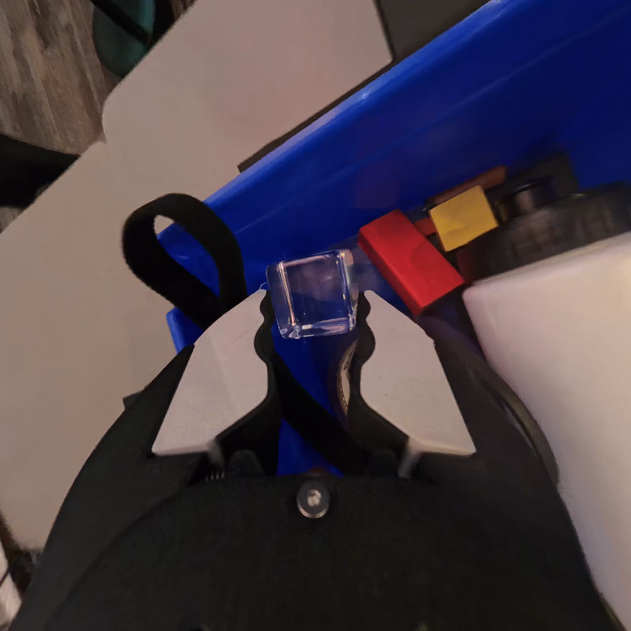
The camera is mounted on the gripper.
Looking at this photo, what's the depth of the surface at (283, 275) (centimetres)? 12.7
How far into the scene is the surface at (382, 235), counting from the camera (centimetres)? 15.8
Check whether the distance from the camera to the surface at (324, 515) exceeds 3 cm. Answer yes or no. yes
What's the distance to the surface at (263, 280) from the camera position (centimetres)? 18.7
